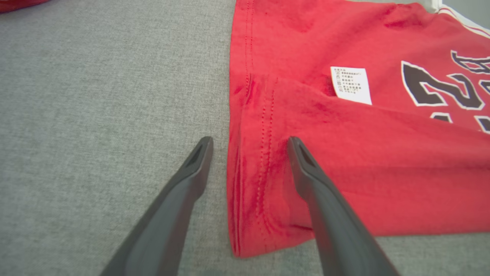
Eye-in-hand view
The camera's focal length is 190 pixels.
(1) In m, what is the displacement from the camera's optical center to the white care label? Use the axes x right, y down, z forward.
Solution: (0.076, -0.039, 0.134)
